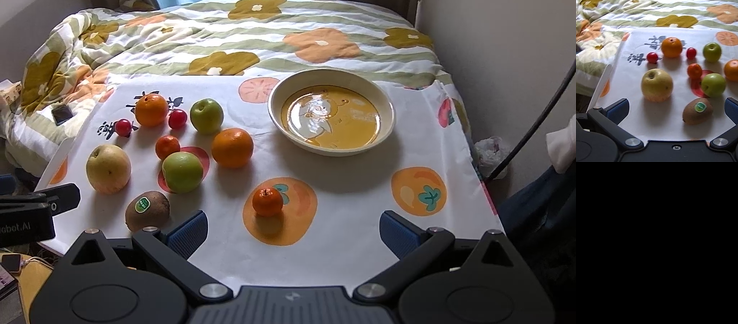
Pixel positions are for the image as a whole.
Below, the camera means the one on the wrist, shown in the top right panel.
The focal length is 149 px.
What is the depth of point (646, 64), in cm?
40.4
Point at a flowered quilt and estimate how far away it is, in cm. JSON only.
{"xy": [679, 7], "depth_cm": 101.8}
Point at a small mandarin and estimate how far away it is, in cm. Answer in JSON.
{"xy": [694, 70], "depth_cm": 35.2}
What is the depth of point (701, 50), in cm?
44.0
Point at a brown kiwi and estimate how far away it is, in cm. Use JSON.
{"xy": [697, 111], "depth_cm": 27.3}
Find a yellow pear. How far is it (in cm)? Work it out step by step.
Pixel: (657, 84)
Opposite edges: (657, 68), (657, 102)
Size in the image = 102 - 68 = 34 px
True size ≈ 7.2 cm
Distance from the camera = focal length × true size / size in the image = 149 × 7.2 / 34 = 31.6 cm
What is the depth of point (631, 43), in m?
0.465
